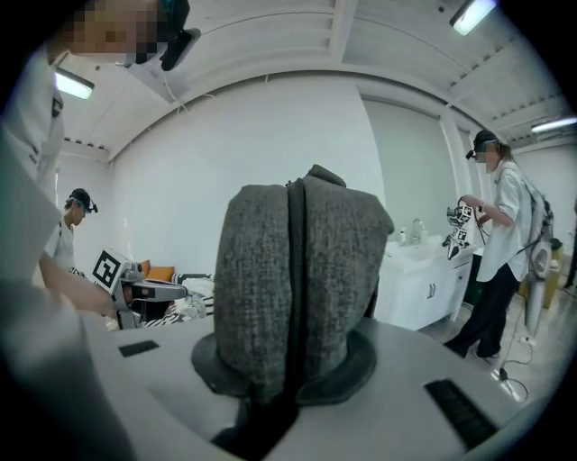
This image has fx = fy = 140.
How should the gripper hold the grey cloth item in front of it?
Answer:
Close gently around its sides.
Pixel <219, 199> to the point at <259, 270>, how far?
Answer:
around 1333 mm
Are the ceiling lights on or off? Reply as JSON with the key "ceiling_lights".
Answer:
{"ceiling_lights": "on"}
From where this photo was taken, how far away is the point at <259, 270>?
Answer:
around 59 mm
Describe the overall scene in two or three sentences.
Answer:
The view is a wide, fisheye look at a bright room with white walls and ceiling lights, where several people in light-coloured tops and dark headgear are busy. A grey woven fabric item sits between the gripper's dark fingertips in the foreground. A white sink cabinet stands against the wall on the right, and a device with a black-and-white square marker is on the left.
Tell me: pixel <215, 153> or pixel <397, 290>, which is nearer the camera?
Answer:
pixel <397, 290>
